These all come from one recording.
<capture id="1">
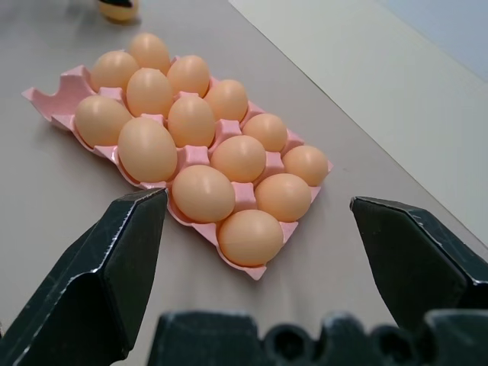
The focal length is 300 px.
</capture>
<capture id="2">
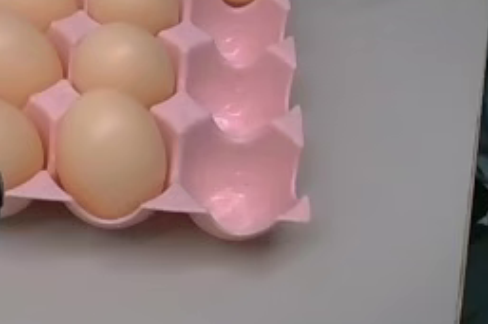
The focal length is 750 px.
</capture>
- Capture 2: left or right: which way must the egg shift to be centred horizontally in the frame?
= right
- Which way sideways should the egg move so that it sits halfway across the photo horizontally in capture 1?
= right
